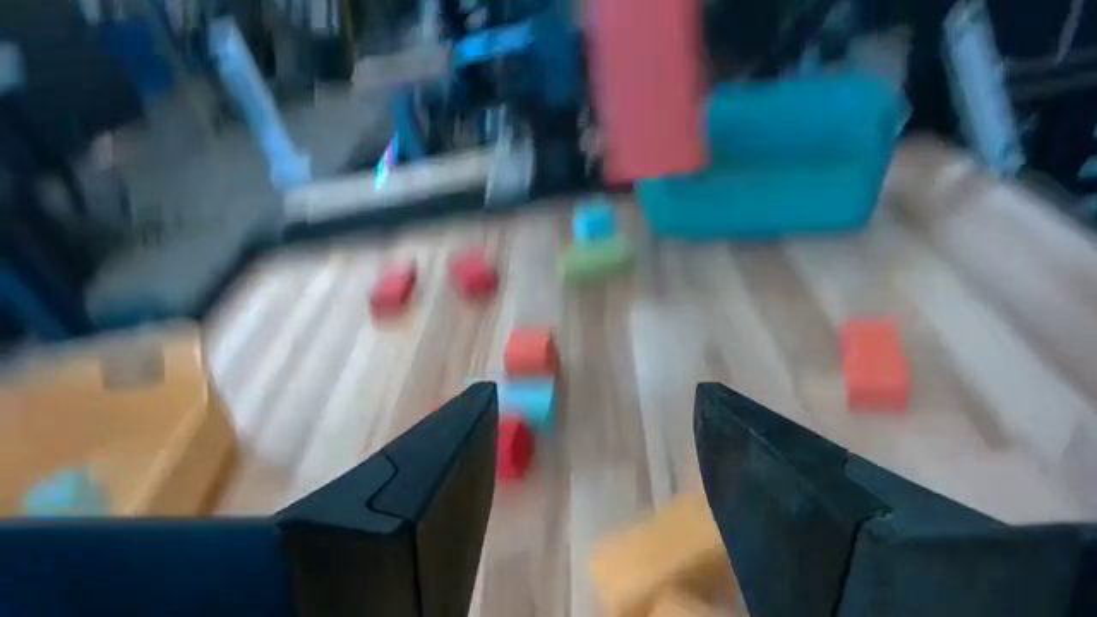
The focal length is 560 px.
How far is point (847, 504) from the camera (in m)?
0.06
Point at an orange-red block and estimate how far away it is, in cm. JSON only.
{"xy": [875, 360], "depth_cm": 30.7}
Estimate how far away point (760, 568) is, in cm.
8.1
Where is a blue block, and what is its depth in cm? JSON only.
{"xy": [592, 221], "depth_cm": 48.4}
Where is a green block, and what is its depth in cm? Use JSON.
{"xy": [592, 259], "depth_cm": 46.0}
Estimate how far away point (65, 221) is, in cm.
336.6
